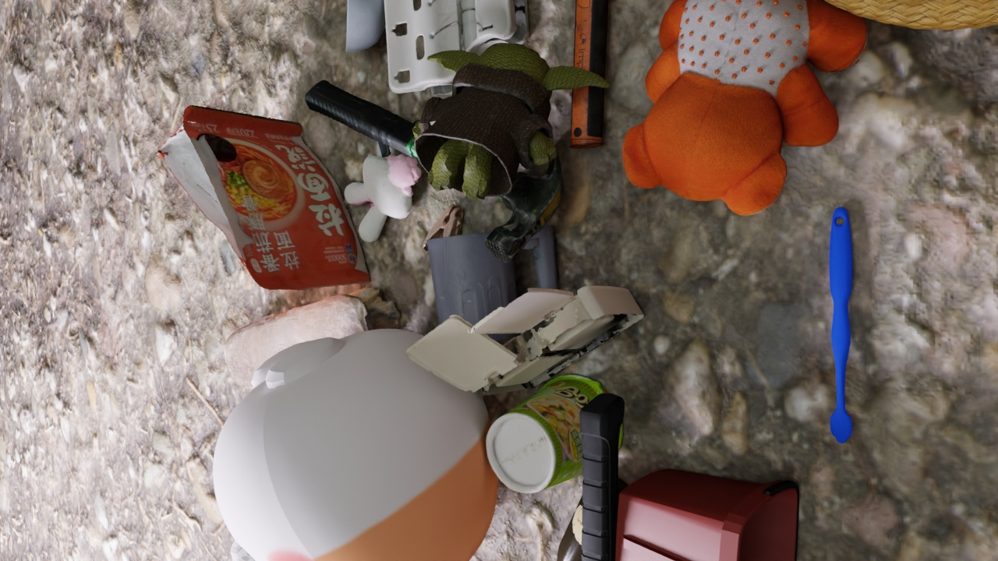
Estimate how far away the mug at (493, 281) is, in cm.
69.8
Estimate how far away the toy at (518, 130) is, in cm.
62.5
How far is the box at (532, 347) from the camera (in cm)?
61.3
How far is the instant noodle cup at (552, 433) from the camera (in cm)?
65.2
